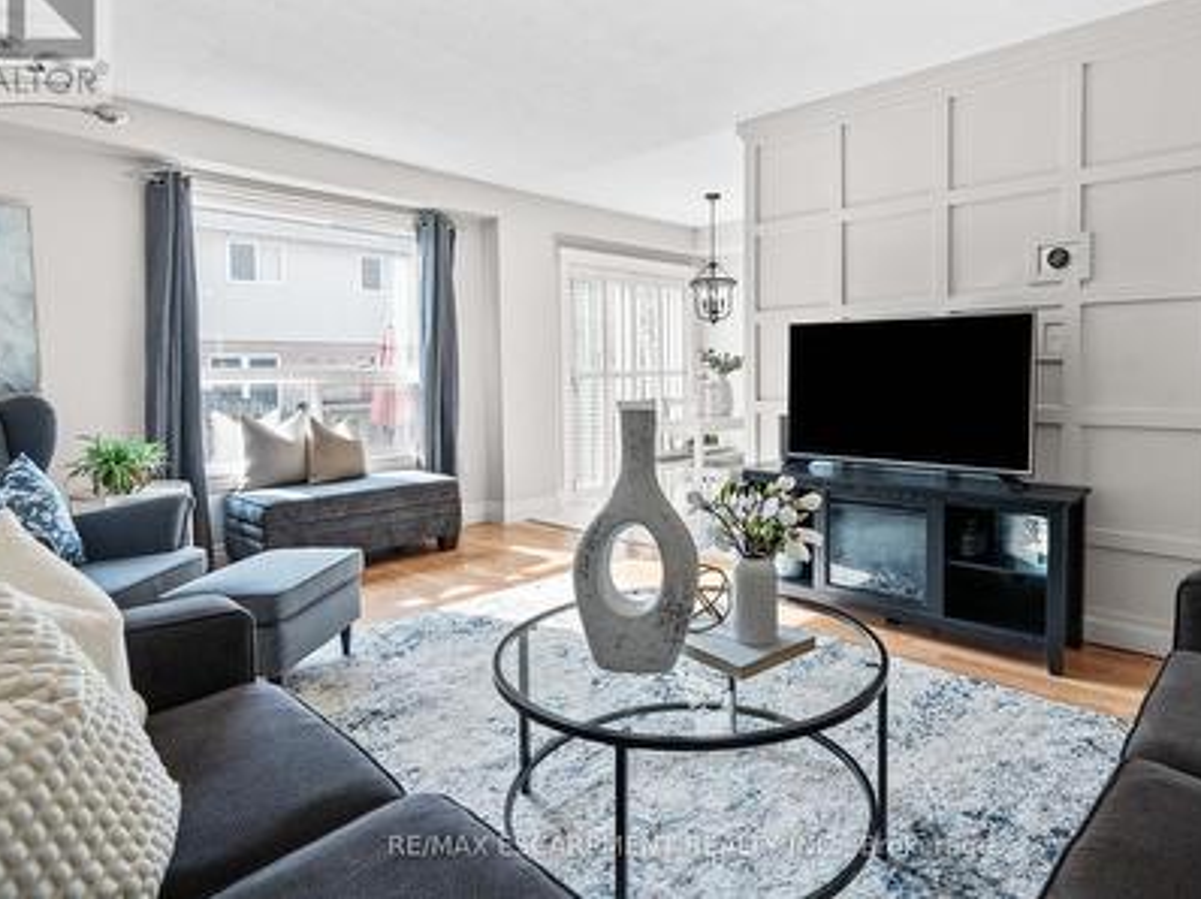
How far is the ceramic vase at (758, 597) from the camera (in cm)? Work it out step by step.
Opposite edges: (753, 558), (756, 648)
Physical size ≈ 22.1 cm
Apparent size = √((756 - 753)² + (648 - 558)²) = 90 px
Focal length ≈ 740 px
Depth = focal length · physical size / apparent size = 740 · 22.1 / 90 = 181.7 cm
